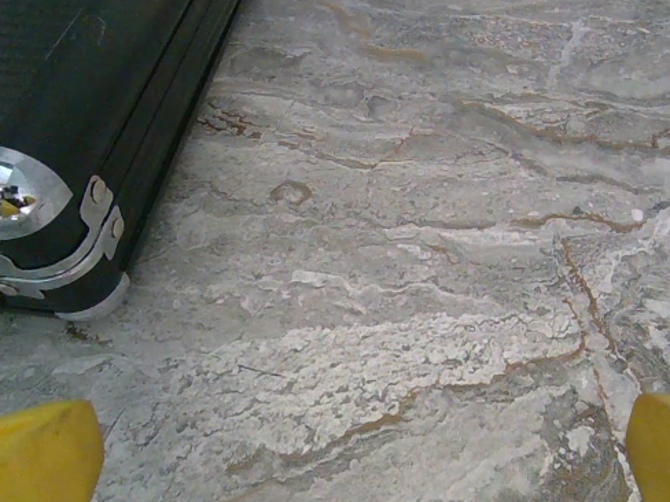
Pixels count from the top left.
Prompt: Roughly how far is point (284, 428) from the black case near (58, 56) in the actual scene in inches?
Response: 4.5

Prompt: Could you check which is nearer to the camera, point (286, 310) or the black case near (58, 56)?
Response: black case near (58, 56)

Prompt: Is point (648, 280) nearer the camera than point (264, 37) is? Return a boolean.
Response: True

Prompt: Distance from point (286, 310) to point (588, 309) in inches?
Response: 3.7

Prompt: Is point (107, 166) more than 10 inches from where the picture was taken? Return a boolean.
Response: False

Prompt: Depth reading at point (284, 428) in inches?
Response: 5.9

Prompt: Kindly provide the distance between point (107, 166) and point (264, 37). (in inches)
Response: 5.2

